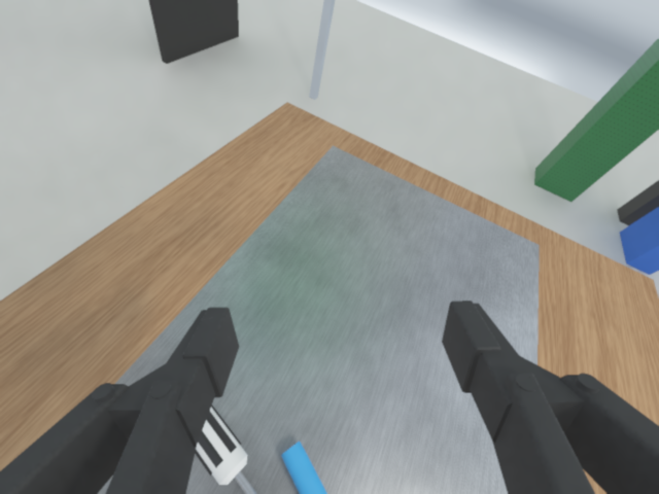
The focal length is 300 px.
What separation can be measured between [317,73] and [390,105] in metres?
0.65

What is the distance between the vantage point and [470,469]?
20.5 cm

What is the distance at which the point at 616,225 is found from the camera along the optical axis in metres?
1.99

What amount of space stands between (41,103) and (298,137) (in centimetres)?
197.1

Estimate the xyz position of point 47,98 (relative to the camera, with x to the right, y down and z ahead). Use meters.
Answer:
(-1.498, -0.792, 1.596)

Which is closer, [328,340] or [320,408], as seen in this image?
[320,408]

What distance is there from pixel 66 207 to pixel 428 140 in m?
2.10

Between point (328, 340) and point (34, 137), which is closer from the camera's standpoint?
point (328, 340)

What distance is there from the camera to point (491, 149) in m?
2.25

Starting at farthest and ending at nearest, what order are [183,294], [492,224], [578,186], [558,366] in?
[578,186] → [492,224] → [558,366] → [183,294]

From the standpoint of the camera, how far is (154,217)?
272 millimetres

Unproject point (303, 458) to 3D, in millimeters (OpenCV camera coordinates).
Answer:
(-16, 127, 180)

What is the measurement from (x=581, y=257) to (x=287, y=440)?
38.8 centimetres

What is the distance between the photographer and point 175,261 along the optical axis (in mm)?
251

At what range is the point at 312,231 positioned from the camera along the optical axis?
0.986 ft

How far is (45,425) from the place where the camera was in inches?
6.87

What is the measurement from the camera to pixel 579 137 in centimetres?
180.5
